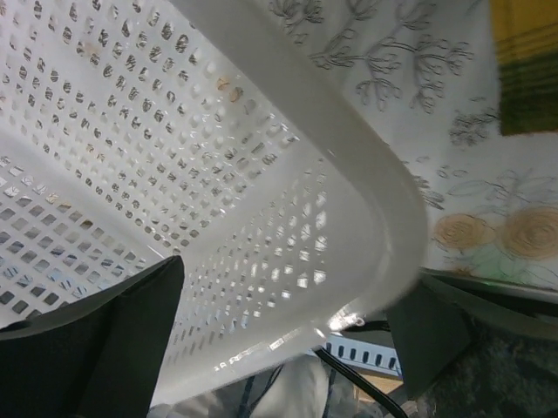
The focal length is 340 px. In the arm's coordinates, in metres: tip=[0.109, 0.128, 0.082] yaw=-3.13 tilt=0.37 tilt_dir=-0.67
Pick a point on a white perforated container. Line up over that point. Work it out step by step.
White perforated container: at (144, 151)
Spot straight below the gripper: (317, 171)
Error right in the picture ≈ -0.122 m
Error up in the picture ≈ -0.004 m
Picture right, in the arm's axes = (cos(yaw), sin(yaw)) = (cos(-3.13), sin(-3.13)) = (-1.000, -0.012)
Picture up, in the arm's axes = (-sin(yaw), cos(yaw)) = (0.012, -1.000)
Move = error right × picture right + error up × picture up = -0.122 × (-1.000, -0.012) + (-0.004) × (0.012, -1.000) = (0.122, 0.005) m
Target = tip + move = (0.109, 0.128) + (0.122, 0.005) = (0.231, 0.133) m
Length of the move = √(0.122² + 0.005²) = 0.122 m
Lined up to begin with (within 0.02 m)? 0.122 ≥ 0.02, so no
